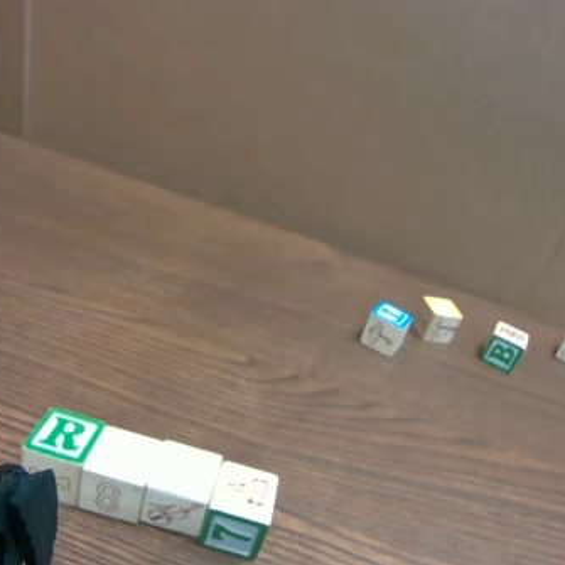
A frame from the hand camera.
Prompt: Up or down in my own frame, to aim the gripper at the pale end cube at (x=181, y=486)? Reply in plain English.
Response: In the tool frame, the vertical direction toward the pale end cube at (x=181, y=486) is down.

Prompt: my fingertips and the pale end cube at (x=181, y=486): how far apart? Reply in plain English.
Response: Measured at the fingertips, my distance to the pale end cube at (x=181, y=486) is 0.18 metres.

